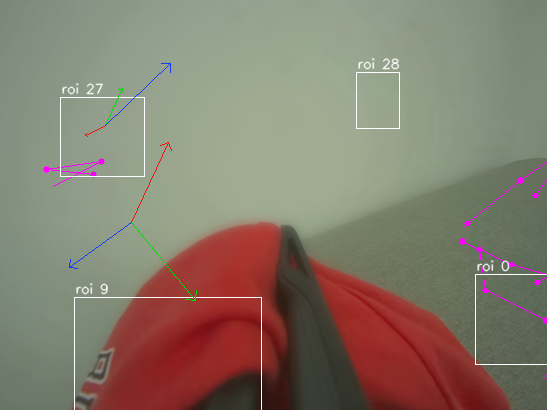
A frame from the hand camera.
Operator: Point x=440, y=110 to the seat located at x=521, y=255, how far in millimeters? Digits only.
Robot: 280
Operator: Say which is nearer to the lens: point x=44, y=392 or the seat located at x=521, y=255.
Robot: seat located at x=521, y=255
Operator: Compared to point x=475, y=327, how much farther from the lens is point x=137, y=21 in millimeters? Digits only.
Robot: 79
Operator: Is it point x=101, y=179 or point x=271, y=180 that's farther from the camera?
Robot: point x=271, y=180
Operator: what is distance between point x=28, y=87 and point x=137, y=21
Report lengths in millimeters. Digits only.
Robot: 117
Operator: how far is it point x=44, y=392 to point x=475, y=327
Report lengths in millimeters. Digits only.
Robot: 541
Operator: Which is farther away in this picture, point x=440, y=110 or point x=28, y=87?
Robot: point x=440, y=110
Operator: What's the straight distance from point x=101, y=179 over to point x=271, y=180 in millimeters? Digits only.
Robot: 201
